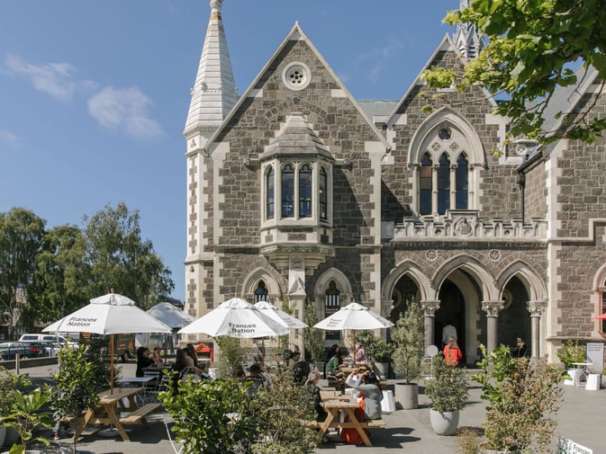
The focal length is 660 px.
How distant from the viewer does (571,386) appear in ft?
64.3

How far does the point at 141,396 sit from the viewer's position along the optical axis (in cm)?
1604

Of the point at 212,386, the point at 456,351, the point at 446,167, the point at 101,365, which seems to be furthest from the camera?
the point at 446,167

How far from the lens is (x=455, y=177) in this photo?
84.2 ft

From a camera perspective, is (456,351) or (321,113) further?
(321,113)

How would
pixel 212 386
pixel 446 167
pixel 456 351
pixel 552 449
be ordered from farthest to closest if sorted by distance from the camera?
pixel 446 167, pixel 456 351, pixel 552 449, pixel 212 386

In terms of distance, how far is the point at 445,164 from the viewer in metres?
25.8

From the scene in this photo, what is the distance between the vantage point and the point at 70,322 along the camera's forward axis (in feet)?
41.2

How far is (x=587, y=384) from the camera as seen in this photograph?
62.0 feet

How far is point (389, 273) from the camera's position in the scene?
23056 mm

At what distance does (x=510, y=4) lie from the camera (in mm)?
6515

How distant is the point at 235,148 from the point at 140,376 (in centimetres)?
911

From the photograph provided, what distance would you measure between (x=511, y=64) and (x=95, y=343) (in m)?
11.6

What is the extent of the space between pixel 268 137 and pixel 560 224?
10.7 m

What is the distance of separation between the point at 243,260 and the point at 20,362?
11654 mm

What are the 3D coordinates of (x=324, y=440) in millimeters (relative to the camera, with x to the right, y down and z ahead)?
(365, 3598, 11046)

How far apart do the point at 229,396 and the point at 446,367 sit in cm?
577

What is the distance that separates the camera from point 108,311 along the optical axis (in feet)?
42.0

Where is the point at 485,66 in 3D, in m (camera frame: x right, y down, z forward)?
(3.03, -2.66, 10.85)

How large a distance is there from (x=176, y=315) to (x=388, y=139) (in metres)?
10.5

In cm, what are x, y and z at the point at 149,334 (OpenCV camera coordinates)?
(-931, 657, 3986)

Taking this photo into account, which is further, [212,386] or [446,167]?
[446,167]
